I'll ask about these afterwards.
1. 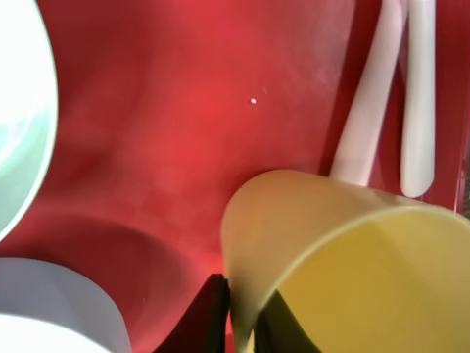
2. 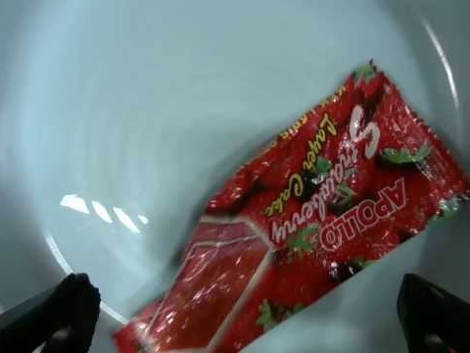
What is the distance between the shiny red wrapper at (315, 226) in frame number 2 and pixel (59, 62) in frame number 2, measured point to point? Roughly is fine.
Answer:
11 centimeters
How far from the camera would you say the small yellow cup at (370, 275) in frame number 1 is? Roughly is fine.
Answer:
13 centimeters
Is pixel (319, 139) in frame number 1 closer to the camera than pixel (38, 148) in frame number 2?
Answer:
no
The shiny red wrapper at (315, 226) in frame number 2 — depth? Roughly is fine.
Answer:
11 centimeters
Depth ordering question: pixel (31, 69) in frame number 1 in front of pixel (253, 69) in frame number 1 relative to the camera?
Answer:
yes
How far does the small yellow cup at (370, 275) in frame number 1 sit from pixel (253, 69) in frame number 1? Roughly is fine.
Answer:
10 centimeters
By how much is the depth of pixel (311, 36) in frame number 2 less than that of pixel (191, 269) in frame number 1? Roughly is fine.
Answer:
5 centimeters
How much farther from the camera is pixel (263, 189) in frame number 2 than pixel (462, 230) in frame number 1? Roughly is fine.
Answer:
3 centimeters
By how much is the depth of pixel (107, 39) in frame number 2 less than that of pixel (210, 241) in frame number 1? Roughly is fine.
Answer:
4 centimeters
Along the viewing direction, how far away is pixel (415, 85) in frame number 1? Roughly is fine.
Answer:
14 centimeters
